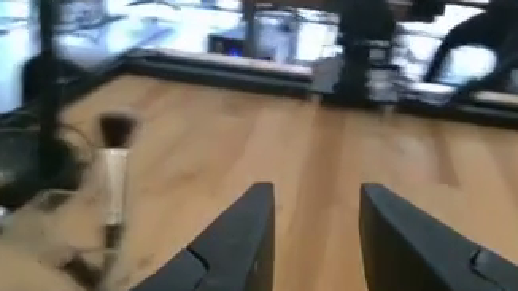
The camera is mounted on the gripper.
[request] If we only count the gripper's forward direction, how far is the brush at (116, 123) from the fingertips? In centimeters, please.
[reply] 20.4
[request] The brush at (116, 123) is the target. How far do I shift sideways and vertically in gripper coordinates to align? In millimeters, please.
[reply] left 109 / down 57
